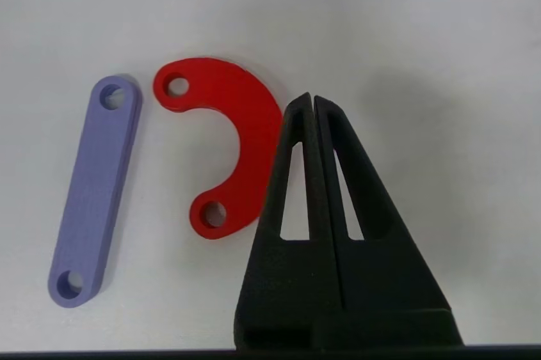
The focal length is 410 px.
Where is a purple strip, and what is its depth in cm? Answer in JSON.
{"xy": [95, 190], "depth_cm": 15.5}
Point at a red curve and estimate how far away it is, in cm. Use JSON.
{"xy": [258, 139], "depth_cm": 15.4}
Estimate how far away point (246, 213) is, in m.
0.15
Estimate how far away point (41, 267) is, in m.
0.16
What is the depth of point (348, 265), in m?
0.07
